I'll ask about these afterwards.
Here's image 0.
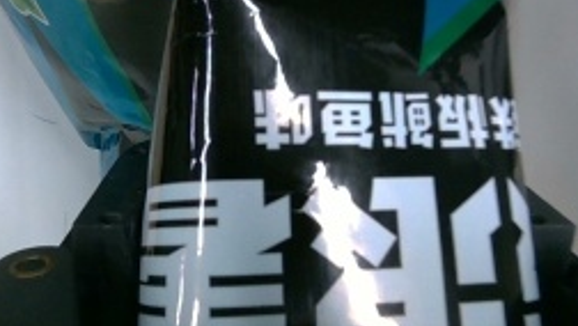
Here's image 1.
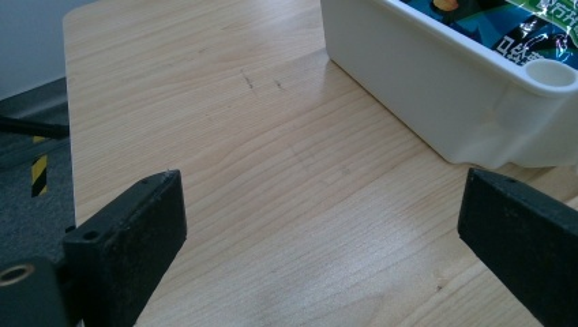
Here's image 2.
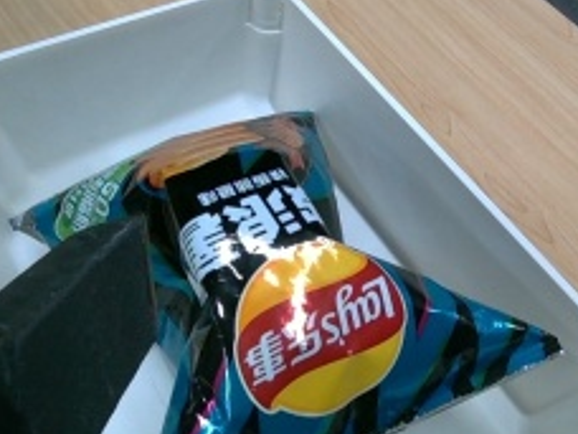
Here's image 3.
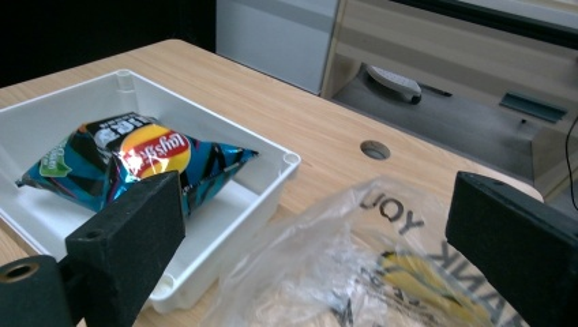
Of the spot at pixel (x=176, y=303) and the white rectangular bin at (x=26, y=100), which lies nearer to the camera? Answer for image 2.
the spot at pixel (x=176, y=303)
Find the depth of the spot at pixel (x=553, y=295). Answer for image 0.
3.0 inches
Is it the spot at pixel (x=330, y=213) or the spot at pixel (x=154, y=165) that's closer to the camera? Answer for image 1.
the spot at pixel (x=330, y=213)
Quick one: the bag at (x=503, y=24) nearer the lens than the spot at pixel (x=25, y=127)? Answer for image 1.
yes
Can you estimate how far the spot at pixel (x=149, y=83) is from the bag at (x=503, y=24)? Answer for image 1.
10.7 inches
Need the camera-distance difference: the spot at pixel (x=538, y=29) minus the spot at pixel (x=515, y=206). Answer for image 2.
3.9 inches
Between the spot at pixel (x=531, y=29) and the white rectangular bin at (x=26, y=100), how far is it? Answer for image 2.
14.9 inches
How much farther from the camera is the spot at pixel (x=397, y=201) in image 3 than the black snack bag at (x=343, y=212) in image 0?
10.4 inches
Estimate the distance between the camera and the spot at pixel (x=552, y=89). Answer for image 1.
4.2 inches
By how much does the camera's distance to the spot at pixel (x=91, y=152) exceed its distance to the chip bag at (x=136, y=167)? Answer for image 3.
1.6 inches
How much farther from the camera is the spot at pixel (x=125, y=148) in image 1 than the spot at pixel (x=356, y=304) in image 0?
6.4 inches
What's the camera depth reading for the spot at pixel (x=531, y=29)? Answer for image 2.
17.3 inches
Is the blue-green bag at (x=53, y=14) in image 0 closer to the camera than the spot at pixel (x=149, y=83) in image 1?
yes
